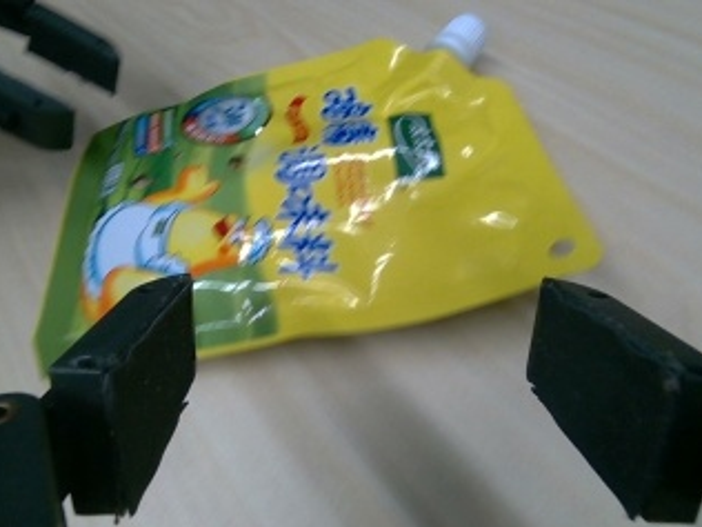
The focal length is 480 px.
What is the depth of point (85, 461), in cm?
6.7
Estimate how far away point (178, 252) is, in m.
0.180
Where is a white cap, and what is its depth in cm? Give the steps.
Pixel: (460, 38)
Edges: (445, 29), (484, 46)
Apparent size = sqrt((484 - 445)**2 + (46 - 29)**2) = 43 px
True size ~ 2.0 cm
Distance from the camera = focal length * true size / apparent size = 480 * 2.0 / 43 = 22.3 cm
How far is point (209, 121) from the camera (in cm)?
22.3
